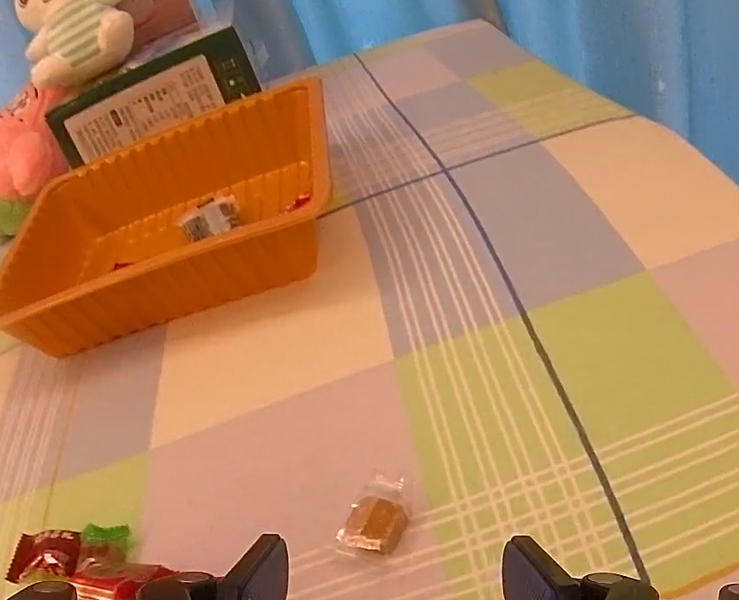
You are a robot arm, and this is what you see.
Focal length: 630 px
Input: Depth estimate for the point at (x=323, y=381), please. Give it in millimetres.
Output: Approx. 341 mm
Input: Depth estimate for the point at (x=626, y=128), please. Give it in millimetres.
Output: Approx. 455 mm
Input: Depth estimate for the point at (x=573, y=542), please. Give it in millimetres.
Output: Approx. 227 mm
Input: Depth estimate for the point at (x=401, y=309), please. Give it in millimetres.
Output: Approx. 367 mm
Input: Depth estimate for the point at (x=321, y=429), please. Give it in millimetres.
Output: Approx. 314 mm
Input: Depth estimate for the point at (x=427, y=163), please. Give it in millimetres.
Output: Approx. 491 mm
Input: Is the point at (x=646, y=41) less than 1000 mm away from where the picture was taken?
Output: Yes
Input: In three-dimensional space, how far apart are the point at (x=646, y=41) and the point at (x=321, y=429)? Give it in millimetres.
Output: Approx. 759 mm
